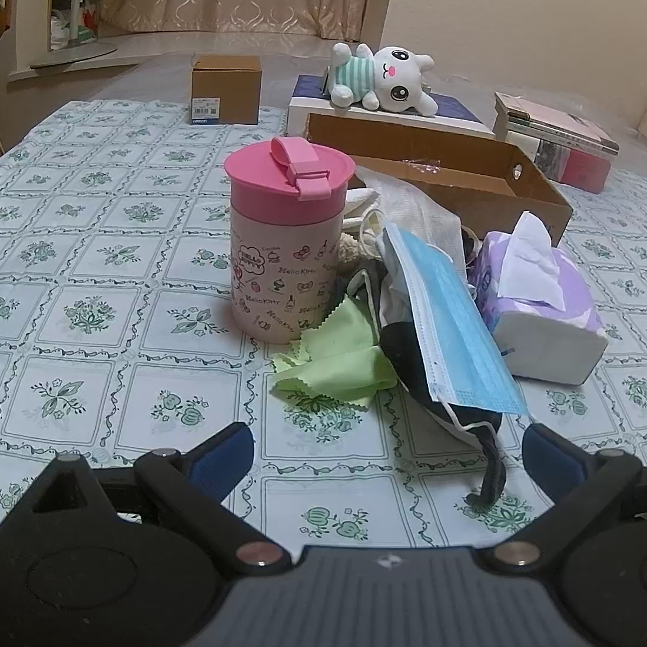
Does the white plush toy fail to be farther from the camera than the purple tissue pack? no
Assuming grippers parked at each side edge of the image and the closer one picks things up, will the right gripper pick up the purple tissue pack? yes
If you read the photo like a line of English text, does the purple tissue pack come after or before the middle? after
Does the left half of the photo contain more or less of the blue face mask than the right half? less
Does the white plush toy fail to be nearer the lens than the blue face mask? yes
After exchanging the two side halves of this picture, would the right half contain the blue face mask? no
